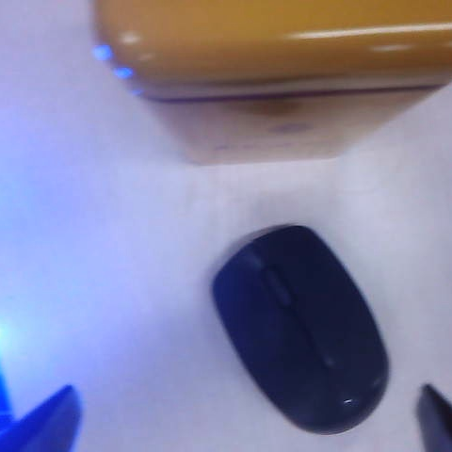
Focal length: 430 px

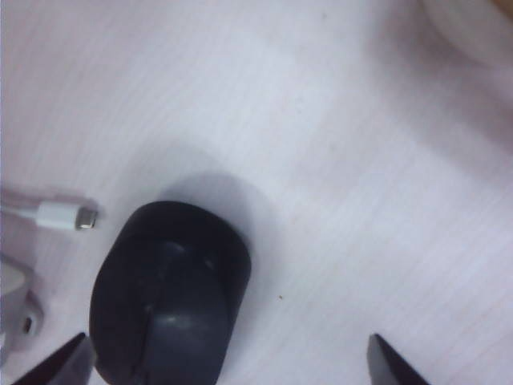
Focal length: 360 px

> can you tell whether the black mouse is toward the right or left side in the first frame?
right
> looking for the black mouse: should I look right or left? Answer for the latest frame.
left
